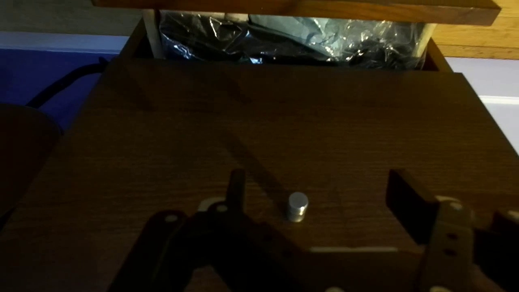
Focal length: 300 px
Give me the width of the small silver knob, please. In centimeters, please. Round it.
1 cm.
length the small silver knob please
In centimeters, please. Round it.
2 cm.
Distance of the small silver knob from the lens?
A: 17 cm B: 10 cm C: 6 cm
A
